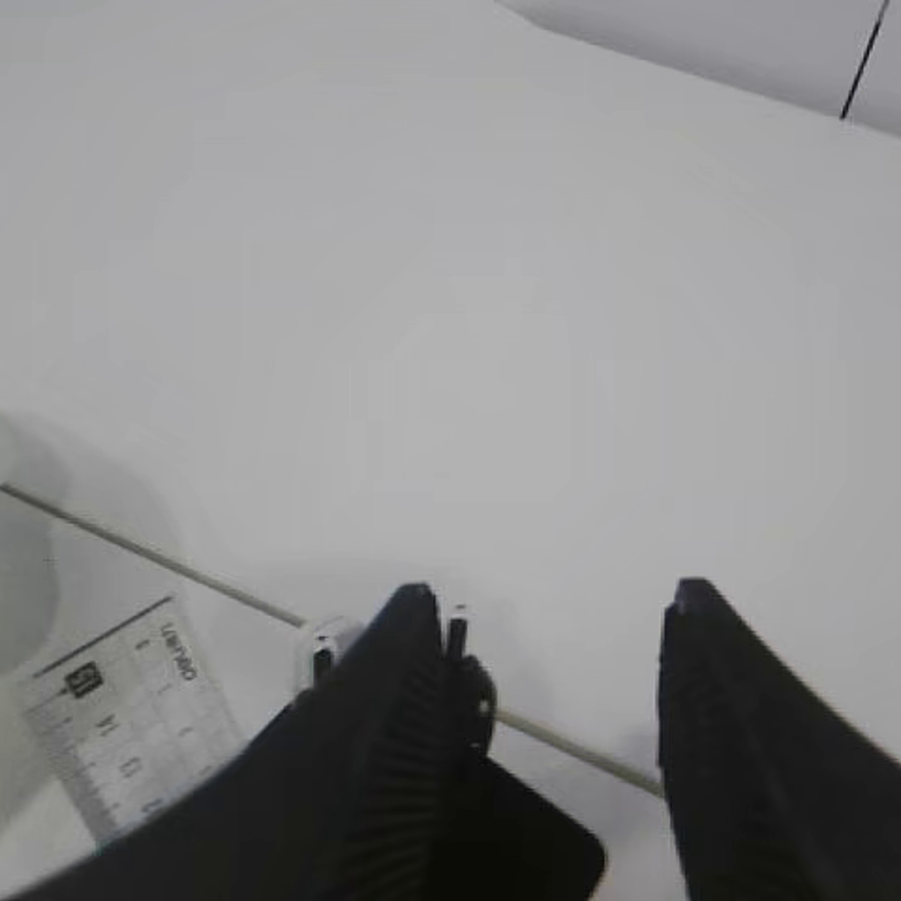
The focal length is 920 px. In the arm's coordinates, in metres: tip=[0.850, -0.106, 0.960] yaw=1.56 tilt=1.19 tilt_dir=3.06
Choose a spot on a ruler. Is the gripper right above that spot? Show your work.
Ruler: pixel (132, 734)
Where the gripper would land: (464, 865)
Error right in the picture: about -0.064 m
Error up in the picture: about 0.010 m
Picture right, in the arm's axes = (cos(yaw), sin(yaw)) = (cos(1.56), sin(1.56)) = (0.011, 1.000)
Picture up, in the arm's axes = (-sin(yaw), cos(yaw)) = (-1.000, 0.011)
Move = error right * picture right + error up * picture up = -0.064 * (0.011, 1.000) + 0.010 * (-1.000, 0.011) = (-0.011, -0.064) m
Goal = tip + move = (0.850, -0.106) + (-0.011, -0.064) = (0.839, -0.170) m
Distance to move = sqrt((-0.011)^2 + (-0.064)^2) = 0.065 m
Lined up (within 0.02 m)? 0.065 >= 0.02, so no
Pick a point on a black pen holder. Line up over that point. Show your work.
Black pen holder: pixel (519, 847)
Where the gripper would land: (464, 865)
Error right in the picture: about 0.011 m
Error up in the picture: about 0.002 m
Picture right, in the arm's axes = (cos(yaw), sin(yaw)) = (cos(1.56), sin(1.56)) = (0.011, 1.000)
Picture up, in the arm's axes = (-sin(yaw), cos(yaw)) = (-1.000, 0.011)
Move = error right * picture right + error up * picture up = 0.011 * (0.011, 1.000) + 0.002 * (-1.000, 0.011) = (-0.002, 0.011) m
Goal = tip + move = (0.850, -0.106) + (-0.002, 0.011) = (0.848, -0.095) m
Distance to move = sqrt((-0.002)^2 + 0.011^2) = 0.011 m
Lined up before moving (within 0.02 m)? 0.011 < 0.02, so yes
